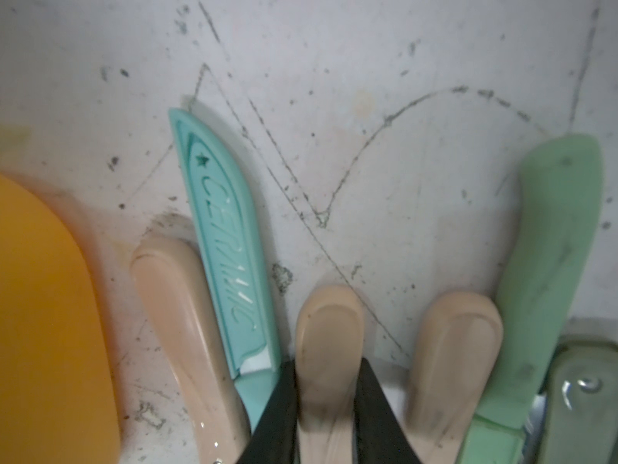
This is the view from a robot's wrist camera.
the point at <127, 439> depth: 0.124m
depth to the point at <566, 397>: 0.079m
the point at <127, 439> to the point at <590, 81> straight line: 0.209m
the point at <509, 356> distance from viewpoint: 0.077m
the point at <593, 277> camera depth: 0.076m
